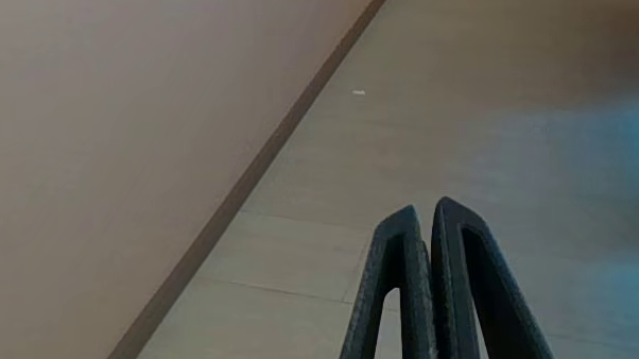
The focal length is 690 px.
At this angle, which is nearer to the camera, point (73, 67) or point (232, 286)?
point (73, 67)

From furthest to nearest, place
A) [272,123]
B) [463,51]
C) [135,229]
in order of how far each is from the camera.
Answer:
[463,51], [272,123], [135,229]

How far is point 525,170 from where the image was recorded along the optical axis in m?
1.338

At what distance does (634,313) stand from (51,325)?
818mm

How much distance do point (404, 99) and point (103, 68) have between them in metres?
0.853

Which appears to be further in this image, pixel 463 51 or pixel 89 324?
pixel 463 51

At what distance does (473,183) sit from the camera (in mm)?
1308

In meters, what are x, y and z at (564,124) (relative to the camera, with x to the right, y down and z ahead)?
(0.524, -0.116, 1.478)

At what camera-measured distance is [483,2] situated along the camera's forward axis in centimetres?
206.1

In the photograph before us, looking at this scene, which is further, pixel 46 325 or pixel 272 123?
pixel 272 123

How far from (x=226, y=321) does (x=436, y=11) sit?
1.282m

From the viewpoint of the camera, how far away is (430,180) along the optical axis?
1.325 meters

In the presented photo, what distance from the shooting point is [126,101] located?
91.2 cm

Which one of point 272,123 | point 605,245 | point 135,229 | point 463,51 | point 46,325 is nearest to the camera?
point 46,325

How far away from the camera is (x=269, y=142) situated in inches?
54.43

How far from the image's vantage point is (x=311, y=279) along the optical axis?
110.1 centimetres

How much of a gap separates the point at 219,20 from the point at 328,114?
0.459 meters

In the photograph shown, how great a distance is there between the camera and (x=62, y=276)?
81.8cm

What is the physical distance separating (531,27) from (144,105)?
129.2cm

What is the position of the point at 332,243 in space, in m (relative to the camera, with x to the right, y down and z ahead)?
(0.023, 0.111, 1.176)

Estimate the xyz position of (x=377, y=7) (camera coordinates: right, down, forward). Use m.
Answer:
(0.165, -0.479, 2.021)

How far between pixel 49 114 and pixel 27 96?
0.038 meters

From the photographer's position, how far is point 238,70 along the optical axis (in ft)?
3.972
